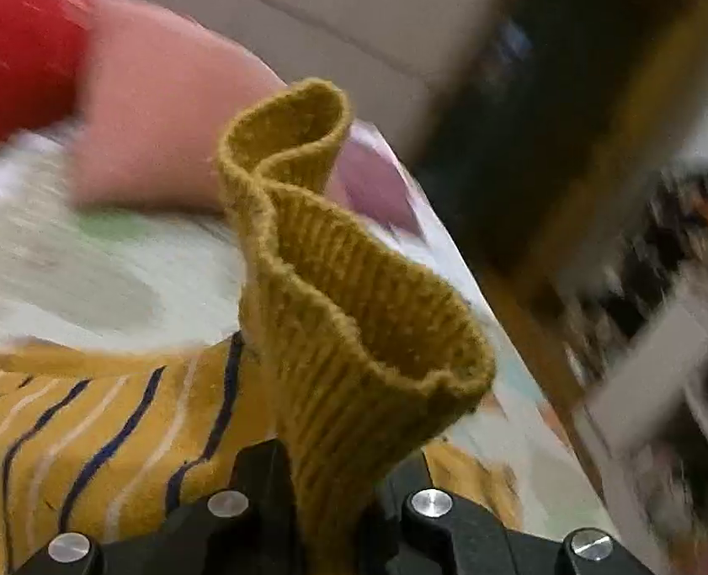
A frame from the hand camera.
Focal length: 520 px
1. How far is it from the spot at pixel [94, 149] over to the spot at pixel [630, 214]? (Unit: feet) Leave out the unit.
8.0
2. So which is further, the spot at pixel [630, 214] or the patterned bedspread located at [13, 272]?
spot at pixel [630, 214]
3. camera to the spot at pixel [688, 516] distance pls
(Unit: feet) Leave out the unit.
4.1
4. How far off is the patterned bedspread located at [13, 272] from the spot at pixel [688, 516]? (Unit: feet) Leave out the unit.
5.8
